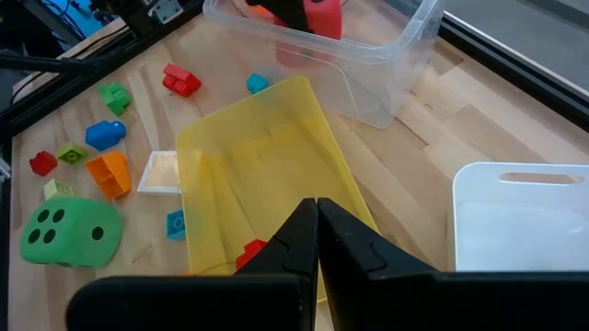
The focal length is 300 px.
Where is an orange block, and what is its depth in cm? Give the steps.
Pixel: (107, 166)
Endpoints: (102, 154), (121, 195)
Apparent size = sqrt((121 - 102)^2 + (195 - 154)^2) = 45 px
Real size: about 6.6 cm
Depth = focal length * real size / apparent size = 300 * 6.6 / 45 = 44.0 cm
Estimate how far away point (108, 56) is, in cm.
62.0
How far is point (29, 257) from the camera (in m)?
0.360
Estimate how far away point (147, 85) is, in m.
0.576
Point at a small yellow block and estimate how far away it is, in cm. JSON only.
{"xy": [56, 188], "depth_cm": 47.3}
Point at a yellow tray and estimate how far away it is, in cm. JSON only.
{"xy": [260, 157], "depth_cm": 42.4}
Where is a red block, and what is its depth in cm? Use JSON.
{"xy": [43, 162], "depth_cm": 53.7}
